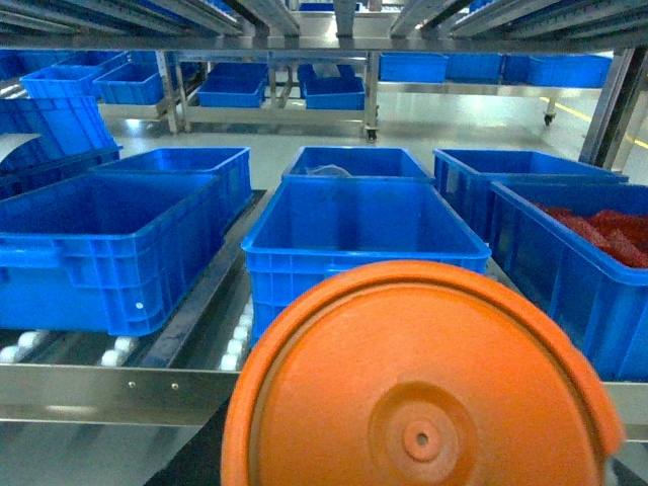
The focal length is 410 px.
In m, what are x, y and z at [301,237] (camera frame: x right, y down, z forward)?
(-0.069, -0.034, 0.928)

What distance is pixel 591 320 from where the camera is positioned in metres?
0.527

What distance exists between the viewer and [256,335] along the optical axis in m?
0.571

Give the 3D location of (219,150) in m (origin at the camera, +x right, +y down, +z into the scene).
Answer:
(-0.371, -0.337, 1.339)

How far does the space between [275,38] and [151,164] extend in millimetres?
534

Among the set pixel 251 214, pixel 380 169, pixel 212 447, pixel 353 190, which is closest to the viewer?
pixel 212 447

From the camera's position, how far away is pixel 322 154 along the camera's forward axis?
4.345ft

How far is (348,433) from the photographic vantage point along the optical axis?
95mm

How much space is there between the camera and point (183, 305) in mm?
658

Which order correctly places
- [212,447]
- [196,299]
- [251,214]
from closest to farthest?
[212,447] → [196,299] → [251,214]

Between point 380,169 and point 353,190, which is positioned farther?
point 380,169

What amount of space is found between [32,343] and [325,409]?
67.6cm

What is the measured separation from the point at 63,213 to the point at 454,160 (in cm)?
94.6

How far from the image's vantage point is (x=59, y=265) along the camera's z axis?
54.3 cm

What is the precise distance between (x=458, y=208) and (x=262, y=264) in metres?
0.728

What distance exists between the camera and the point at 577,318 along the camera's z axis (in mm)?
569

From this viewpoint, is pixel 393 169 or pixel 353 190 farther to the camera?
pixel 393 169

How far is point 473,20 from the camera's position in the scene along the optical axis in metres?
0.870

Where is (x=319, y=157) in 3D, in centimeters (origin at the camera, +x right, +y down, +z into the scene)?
(-4.0, -30.9, 132.5)

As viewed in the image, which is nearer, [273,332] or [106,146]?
[273,332]

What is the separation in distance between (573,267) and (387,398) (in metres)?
0.575

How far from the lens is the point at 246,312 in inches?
27.43

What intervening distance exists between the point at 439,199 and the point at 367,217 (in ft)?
0.646
